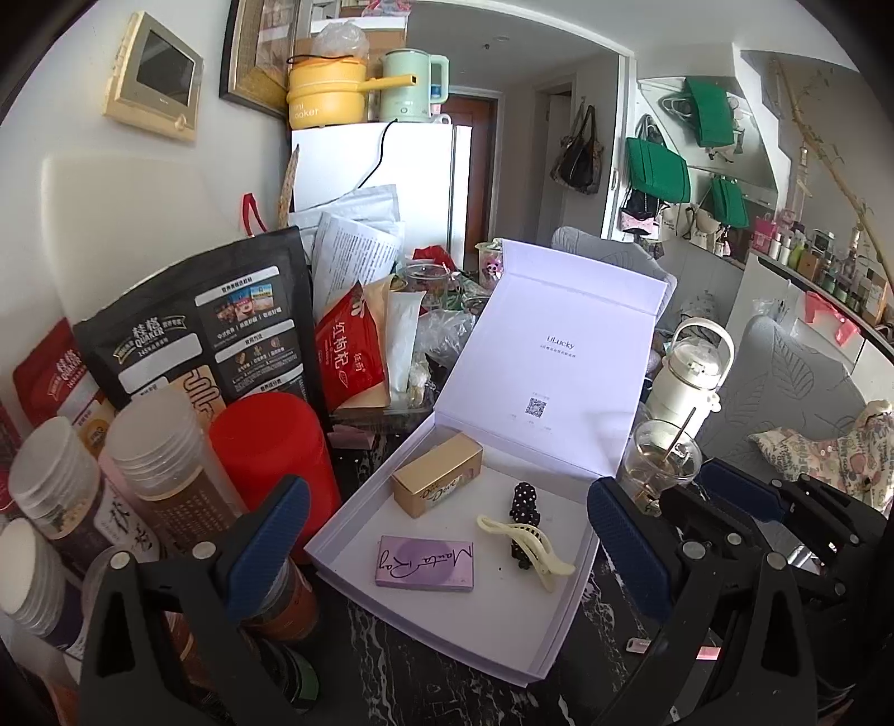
Operator: Guess the length of the gold box located at (423, 482). (in centimetres)
Robot: 11.0cm
Operator: what is distance of the gold box located at (423, 482) to the camera
(in centimetres)
Robot: 32.9cm
